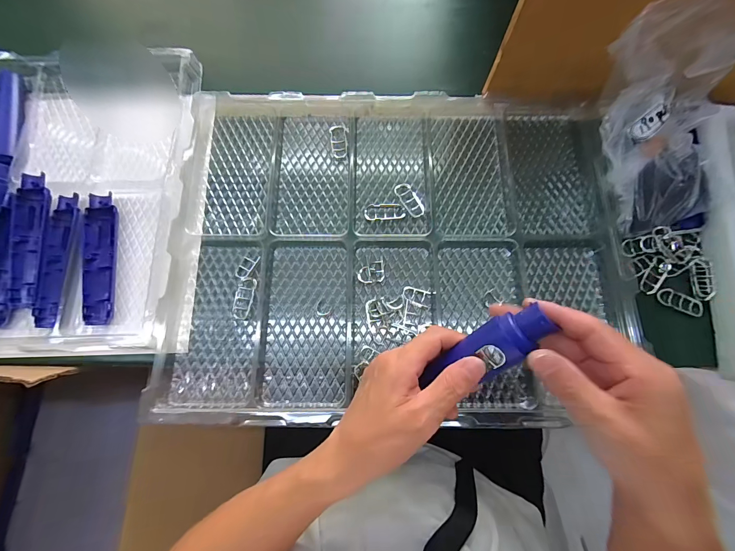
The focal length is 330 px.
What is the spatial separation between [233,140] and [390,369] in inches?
15.63

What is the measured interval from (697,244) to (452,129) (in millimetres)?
348

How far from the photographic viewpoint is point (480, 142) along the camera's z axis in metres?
0.47

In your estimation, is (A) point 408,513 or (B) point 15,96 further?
(B) point 15,96

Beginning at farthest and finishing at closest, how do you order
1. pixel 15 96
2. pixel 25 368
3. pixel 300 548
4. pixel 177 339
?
1. pixel 15 96
2. pixel 25 368
3. pixel 177 339
4. pixel 300 548

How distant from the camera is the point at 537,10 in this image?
359 millimetres

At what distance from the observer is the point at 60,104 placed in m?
0.49

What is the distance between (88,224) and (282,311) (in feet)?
0.90

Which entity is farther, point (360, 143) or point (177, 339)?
point (360, 143)

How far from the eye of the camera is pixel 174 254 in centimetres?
41.2

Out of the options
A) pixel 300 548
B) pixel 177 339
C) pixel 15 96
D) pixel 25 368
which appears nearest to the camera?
pixel 300 548

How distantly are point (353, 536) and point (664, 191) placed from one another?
53.3 cm

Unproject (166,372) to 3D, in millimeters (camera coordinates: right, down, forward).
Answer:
(-229, 111, 379)

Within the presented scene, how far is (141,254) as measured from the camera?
42.8 cm

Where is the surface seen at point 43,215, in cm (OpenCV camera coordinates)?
(-41.2, -7.6, 42.1)

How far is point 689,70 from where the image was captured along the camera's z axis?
395 mm

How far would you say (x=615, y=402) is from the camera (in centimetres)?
21.2

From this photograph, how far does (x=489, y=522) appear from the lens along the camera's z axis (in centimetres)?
36.8

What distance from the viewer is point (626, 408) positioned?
20.9cm

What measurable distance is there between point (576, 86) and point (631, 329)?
0.33 m

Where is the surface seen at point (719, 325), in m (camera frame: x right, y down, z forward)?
(0.411, 0.058, 0.387)

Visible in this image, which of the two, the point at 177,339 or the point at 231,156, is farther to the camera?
the point at 231,156

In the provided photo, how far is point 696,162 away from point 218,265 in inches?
24.52
